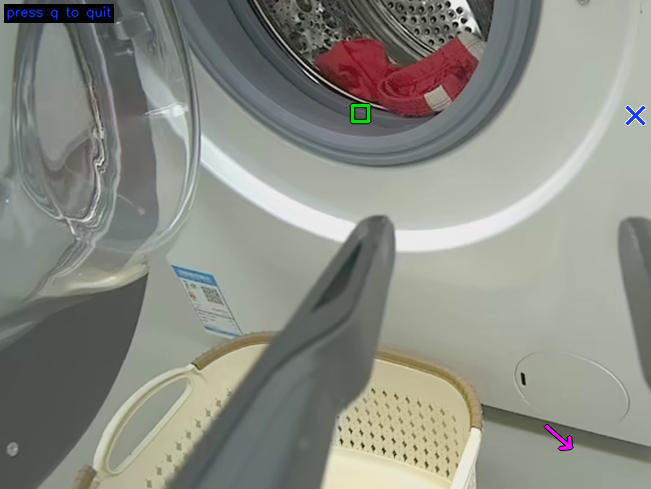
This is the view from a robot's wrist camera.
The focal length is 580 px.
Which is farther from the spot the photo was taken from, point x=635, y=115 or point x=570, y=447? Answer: Point x=570, y=447.
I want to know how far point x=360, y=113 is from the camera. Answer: 51.6 cm.
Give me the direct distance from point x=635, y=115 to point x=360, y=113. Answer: 26.0 cm.
